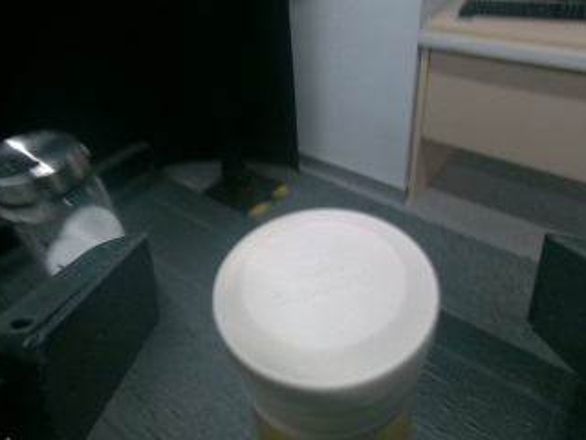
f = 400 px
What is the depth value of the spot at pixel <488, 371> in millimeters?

Along the camera's viewing axis, the spot at pixel <488, 371> is 426 millimeters out.

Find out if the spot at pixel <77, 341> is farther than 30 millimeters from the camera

Yes.

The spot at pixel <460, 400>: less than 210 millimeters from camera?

No.

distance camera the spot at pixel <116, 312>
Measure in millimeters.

The camera's distance to the spot at pixel <116, 312> comes out to 78 millimeters.

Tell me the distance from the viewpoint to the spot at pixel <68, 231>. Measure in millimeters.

The spot at pixel <68, 231> has a depth from the camera of 409 millimeters.

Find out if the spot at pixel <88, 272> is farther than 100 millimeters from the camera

No.

